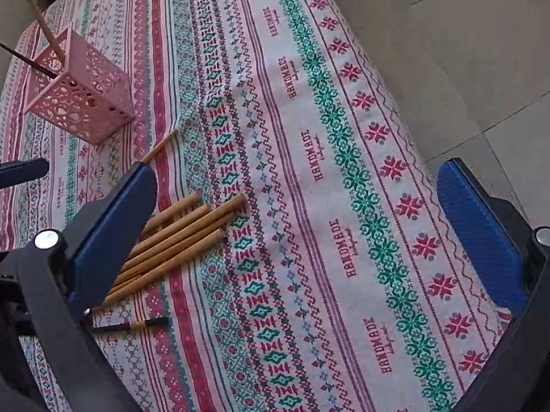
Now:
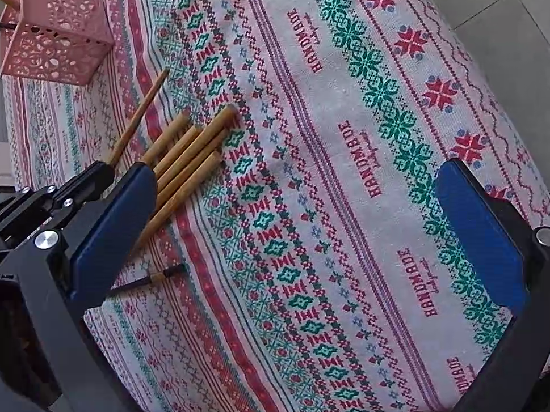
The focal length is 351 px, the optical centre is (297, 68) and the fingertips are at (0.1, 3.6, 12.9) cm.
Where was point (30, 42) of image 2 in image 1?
[64, 93]
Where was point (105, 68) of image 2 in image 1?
[121, 136]
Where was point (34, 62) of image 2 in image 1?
[60, 110]
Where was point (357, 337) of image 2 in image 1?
[321, 389]
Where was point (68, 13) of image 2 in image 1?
[100, 79]
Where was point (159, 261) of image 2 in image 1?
[141, 312]
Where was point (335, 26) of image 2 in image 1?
[338, 149]
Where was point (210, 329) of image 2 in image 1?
[180, 377]
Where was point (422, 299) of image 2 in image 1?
[380, 358]
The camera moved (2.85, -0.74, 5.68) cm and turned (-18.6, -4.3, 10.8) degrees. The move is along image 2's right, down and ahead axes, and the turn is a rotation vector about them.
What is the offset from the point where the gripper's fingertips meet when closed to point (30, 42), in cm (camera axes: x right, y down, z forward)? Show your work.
In image 1: (64, 93)
Lens distortion: too large to triangulate
Estimated depth ≈ 22.9 cm
Right of the camera ≈ -22.3 cm
Down from the camera ≈ -2.2 cm
From the fingertips = (right, down, depth) - fingertips = (-22.3, -2.2, 22.9) - (0.1, 3.6, 12.9) = (-22.4, -5.8, 10.0) cm
Between the fingers? no
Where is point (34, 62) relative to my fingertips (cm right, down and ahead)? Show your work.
In image 1: (60, 110)
Lens distortion: too large to triangulate
Estimated depth ≈ 24.8 cm
Right of the camera ≈ -23.6 cm
Down from the camera ≈ -0.5 cm
From the fingertips = (right, down, depth) - fingertips = (-23.6, -0.5, 24.8) - (0.1, 3.6, 12.9) = (-23.7, -4.1, 11.9) cm
Between the fingers? no
